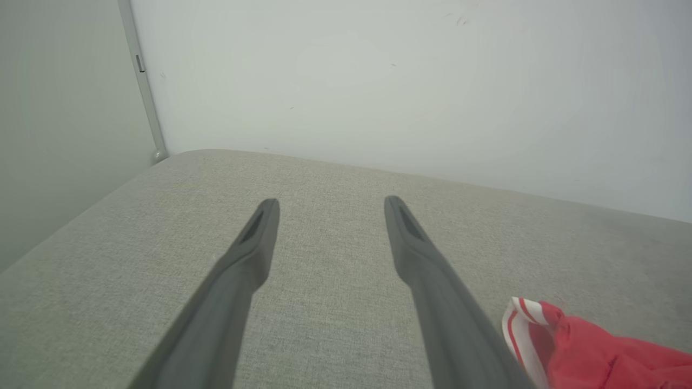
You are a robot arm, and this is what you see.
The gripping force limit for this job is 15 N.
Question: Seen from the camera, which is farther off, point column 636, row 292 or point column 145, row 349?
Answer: point column 636, row 292

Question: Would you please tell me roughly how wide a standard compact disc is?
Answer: A standard compact disc is 12 centimetres across.

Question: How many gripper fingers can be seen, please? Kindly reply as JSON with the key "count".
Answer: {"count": 2}

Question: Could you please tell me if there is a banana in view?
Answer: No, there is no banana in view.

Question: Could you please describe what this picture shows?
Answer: Two grey gripper fingers reach over a grey fabric-like surface in front of a plain pale wall, with some cloth at the lower right.

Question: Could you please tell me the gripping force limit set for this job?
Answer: The limit is 15 N.

